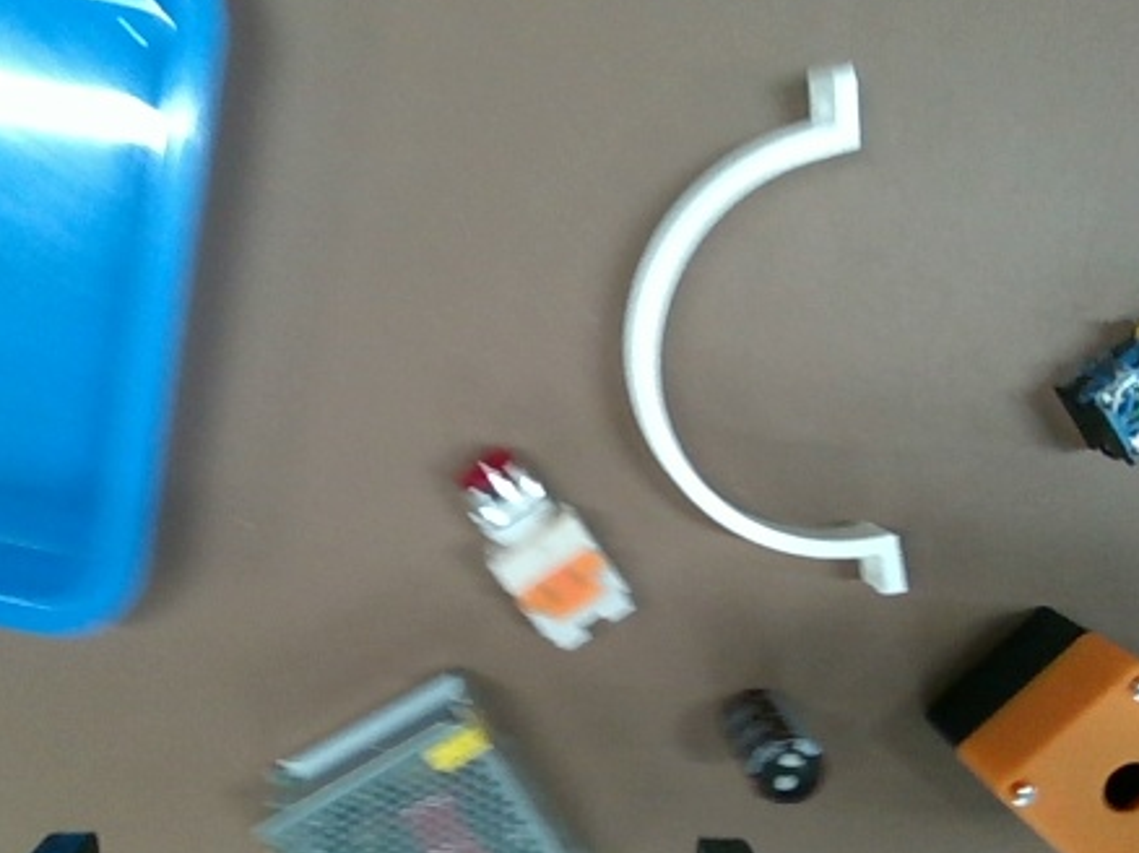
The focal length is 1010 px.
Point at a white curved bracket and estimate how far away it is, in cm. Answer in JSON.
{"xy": [830, 136], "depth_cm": 35.2}
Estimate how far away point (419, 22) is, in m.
0.361
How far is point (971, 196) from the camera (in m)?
0.377
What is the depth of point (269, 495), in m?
0.407
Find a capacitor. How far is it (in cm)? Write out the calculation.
Location: (778, 755)
Opposite edges: (739, 694), (807, 796)
Span in the image = √((807 - 739)² + (796 - 694)²) = 123 px
True span ≈ 5.1 cm
Depth = focal length × true span / span in the image = 1010 × 5.1 / 123 = 41.9 cm
